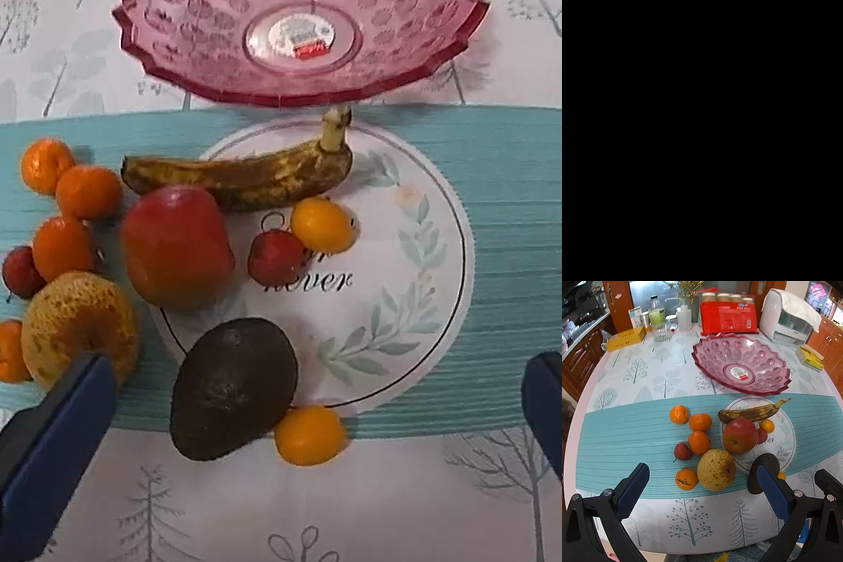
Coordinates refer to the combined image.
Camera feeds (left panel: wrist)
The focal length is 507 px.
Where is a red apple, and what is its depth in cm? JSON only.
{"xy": [178, 246], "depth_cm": 25.0}
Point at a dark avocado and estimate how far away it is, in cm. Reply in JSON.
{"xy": [233, 386], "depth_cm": 22.4}
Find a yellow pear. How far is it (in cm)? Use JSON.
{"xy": [78, 329], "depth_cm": 23.1}
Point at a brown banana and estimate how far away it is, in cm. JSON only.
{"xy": [240, 176], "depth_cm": 30.0}
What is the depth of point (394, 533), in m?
0.226
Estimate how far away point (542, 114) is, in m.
0.361
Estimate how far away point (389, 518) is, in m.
0.231
